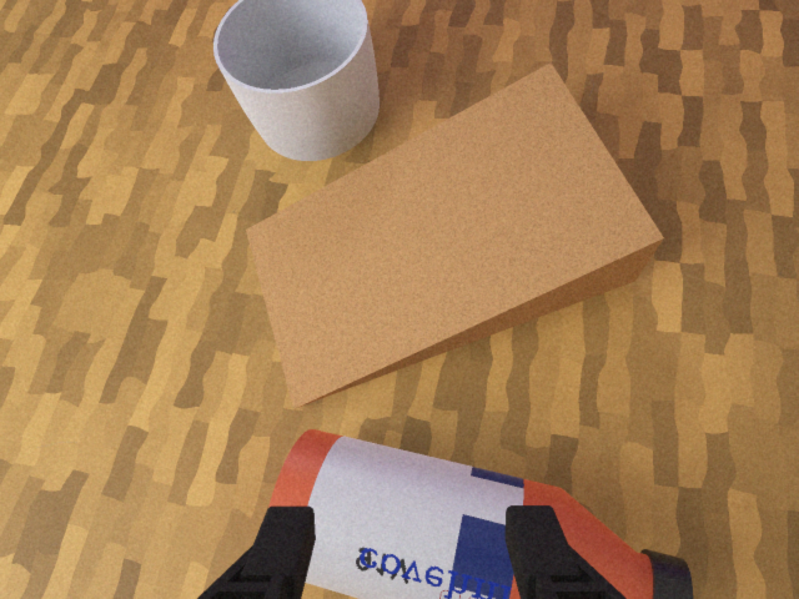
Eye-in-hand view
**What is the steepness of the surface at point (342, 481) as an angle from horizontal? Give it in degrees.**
21

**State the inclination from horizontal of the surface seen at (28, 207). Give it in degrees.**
0

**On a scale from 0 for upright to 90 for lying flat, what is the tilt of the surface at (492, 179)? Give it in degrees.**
76

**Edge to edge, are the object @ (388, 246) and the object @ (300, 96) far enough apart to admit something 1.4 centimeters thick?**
Yes

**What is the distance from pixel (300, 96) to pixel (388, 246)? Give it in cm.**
9.3

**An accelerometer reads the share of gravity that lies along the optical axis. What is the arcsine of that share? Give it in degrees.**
66

